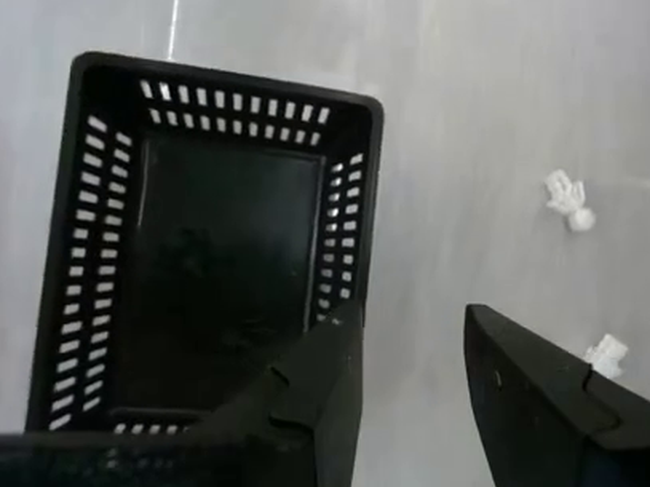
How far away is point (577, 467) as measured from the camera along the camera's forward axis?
0.059 m

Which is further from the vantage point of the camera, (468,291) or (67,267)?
(468,291)

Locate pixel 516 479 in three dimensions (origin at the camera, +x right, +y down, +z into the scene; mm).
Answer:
(29, 36, 77)

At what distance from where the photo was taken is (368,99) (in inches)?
7.76

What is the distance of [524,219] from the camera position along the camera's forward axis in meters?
0.265

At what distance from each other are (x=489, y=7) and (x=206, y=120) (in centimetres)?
15.9

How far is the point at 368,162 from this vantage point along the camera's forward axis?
19.9 cm

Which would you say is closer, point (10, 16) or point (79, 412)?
point (79, 412)

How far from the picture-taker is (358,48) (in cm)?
25.4

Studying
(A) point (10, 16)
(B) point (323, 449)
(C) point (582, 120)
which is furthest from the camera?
(C) point (582, 120)

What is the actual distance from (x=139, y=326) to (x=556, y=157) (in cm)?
22.4

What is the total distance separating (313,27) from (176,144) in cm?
8.7

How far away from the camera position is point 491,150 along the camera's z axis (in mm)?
263

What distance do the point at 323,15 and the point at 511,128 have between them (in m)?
0.112

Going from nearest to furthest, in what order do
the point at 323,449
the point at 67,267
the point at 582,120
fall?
the point at 323,449 < the point at 67,267 < the point at 582,120

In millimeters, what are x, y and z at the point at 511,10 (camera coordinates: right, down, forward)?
(100, -124, 265)

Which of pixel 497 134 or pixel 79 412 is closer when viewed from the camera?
pixel 79 412

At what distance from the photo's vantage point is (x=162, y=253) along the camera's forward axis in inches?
9.31

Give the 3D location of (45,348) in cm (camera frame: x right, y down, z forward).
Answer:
(-9.3, 3.5, 18.1)

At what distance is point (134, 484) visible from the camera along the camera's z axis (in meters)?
0.037

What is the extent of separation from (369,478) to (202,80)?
0.642ft

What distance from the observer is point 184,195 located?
0.238 meters

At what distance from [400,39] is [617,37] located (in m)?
0.128
